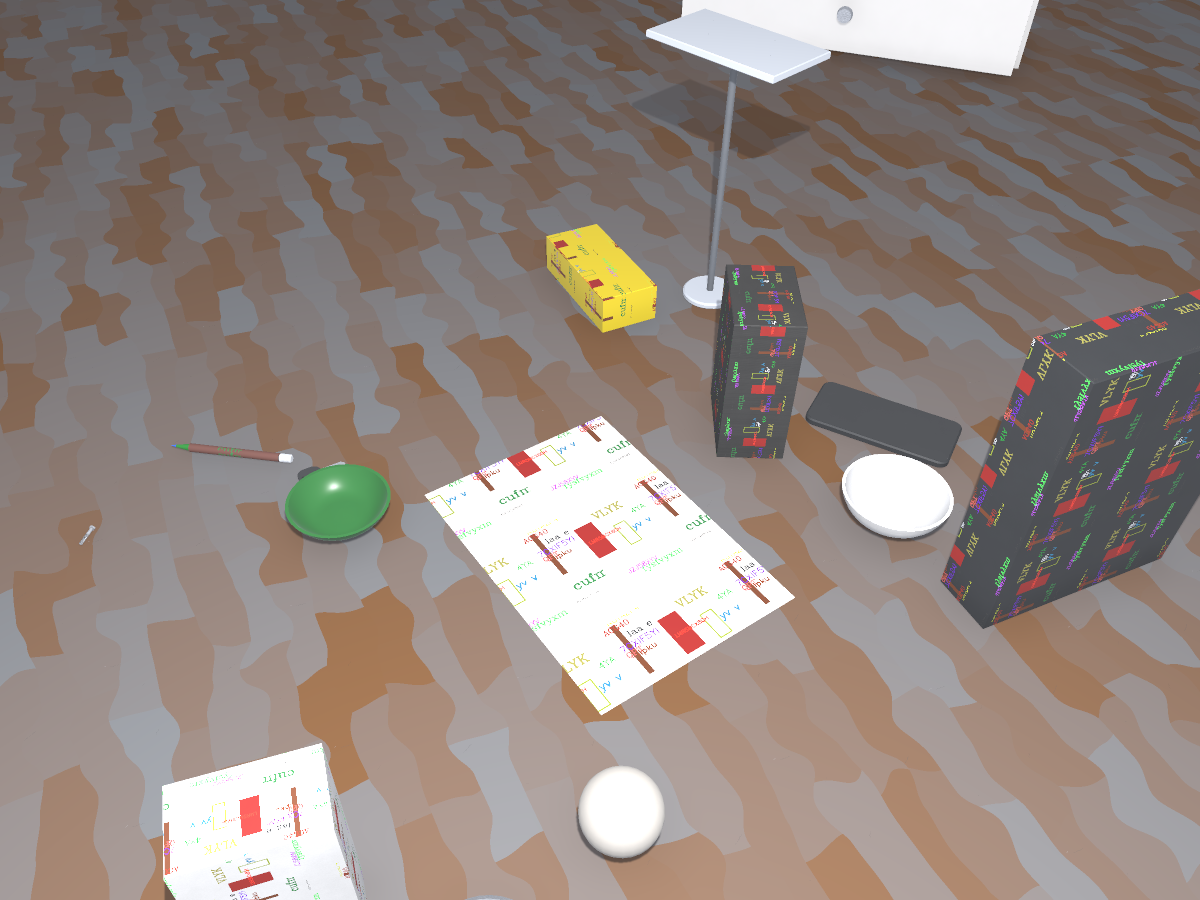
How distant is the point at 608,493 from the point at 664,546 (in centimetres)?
8.5

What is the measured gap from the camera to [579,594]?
34.55 inches

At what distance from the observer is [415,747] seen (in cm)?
76.5

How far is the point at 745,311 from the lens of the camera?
36.10 inches

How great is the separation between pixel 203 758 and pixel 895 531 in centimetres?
60.7

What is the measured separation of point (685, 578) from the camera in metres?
0.893

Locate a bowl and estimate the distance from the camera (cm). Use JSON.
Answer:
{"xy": [338, 502], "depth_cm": 95.0}

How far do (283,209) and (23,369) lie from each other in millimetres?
412

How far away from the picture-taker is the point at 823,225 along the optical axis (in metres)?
1.358

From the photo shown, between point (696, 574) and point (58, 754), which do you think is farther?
point (696, 574)

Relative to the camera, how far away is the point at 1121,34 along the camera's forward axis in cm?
191.1

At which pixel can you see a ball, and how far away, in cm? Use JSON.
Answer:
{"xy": [621, 812], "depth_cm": 66.8}

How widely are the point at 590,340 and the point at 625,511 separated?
277 mm

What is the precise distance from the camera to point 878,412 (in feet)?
3.464

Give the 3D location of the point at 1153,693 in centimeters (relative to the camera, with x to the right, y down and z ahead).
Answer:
(45.2, 19.9, 81.3)

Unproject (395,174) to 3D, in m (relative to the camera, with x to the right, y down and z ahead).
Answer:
(-0.297, -0.400, 1.444)

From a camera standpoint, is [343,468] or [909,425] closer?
[343,468]

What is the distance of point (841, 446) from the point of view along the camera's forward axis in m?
1.027

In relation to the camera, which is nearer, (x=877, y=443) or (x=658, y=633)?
(x=658, y=633)
